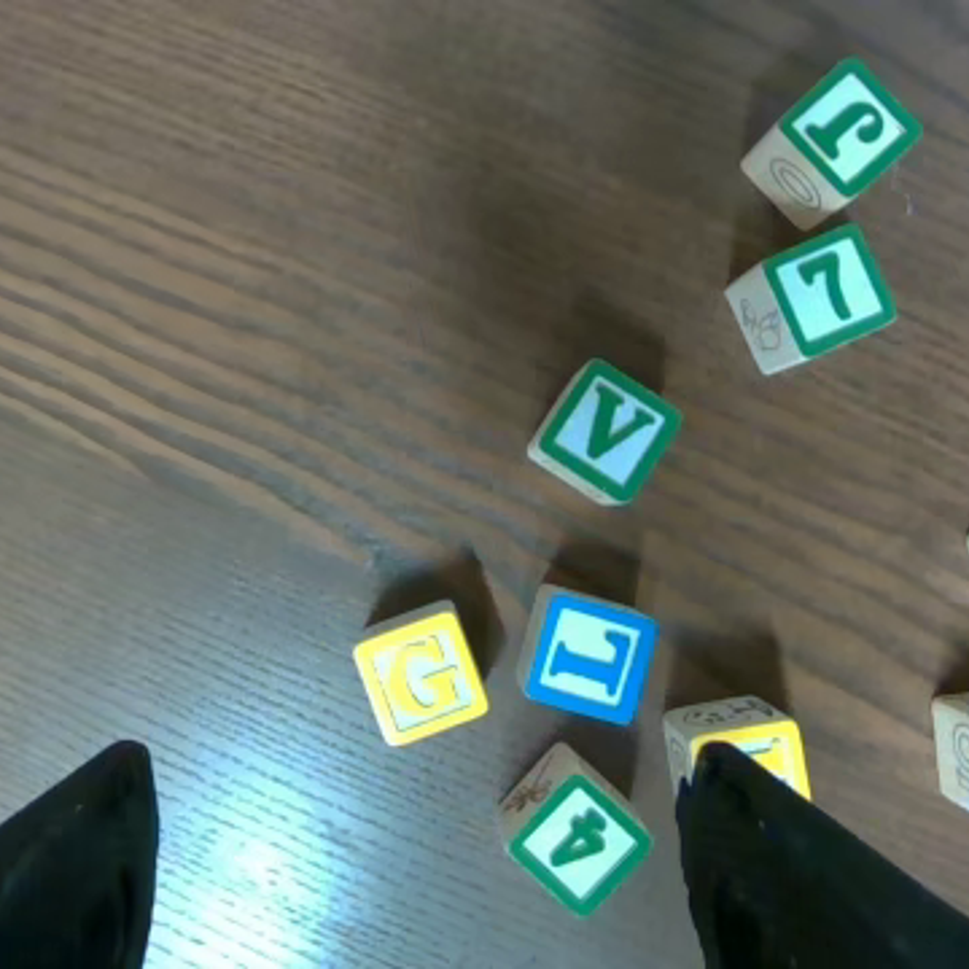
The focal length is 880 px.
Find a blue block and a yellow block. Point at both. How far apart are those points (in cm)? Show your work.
Blue block: at (596, 636), depth ≈ 23.8 cm
Yellow block: at (415, 658), depth ≈ 23.9 cm
Offset across the image ≈ 4.9 cm
Depth offset = 23.9 - 23.8 = 0.1 cm
Total distance = √(offset across the image² + depth offset²) = √(4.9² + 0.1²) = 4.9 cm
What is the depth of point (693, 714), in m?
0.26
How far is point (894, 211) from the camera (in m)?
0.27
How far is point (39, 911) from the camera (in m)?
0.07
